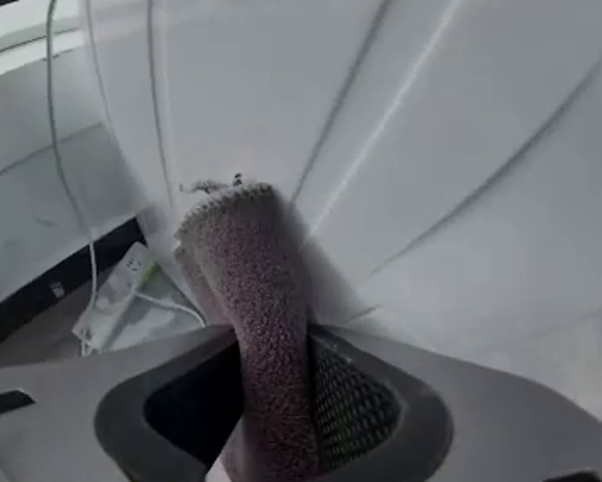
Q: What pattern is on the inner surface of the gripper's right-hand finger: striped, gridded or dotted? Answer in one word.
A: Gridded
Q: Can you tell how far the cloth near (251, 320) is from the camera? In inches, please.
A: 3.7
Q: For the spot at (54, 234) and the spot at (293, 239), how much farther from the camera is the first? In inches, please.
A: 6.4
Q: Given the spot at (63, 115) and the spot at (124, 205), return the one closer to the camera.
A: spot at (63, 115)
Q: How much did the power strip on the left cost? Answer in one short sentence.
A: The photo can't show what the power strip cost.
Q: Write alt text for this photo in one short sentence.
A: A gripper holds a fuzzy purplish cloth in front of a pale surface with long creases, with a white power strip to the left.
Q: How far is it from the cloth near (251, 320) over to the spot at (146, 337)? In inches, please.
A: 16.5
